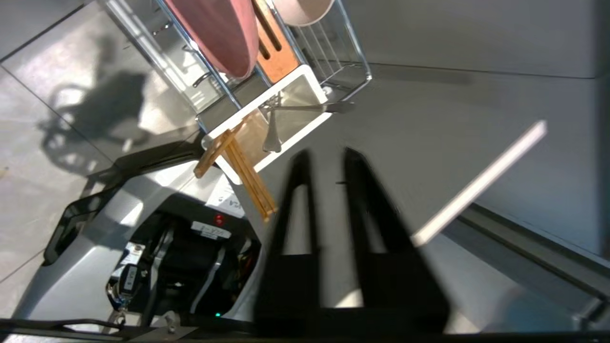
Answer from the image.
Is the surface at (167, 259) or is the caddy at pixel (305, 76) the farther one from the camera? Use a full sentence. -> Of the surface at (167, 259) and the caddy at pixel (305, 76), the more distant from the viewpoint is the surface at (167, 259).
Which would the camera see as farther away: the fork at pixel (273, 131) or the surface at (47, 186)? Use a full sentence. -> For the fork at pixel (273, 131) versus the surface at (47, 186), the deeper object is the surface at (47, 186).
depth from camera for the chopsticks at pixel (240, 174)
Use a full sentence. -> The chopsticks at pixel (240, 174) lies at roughly 38.8 cm from the camera.
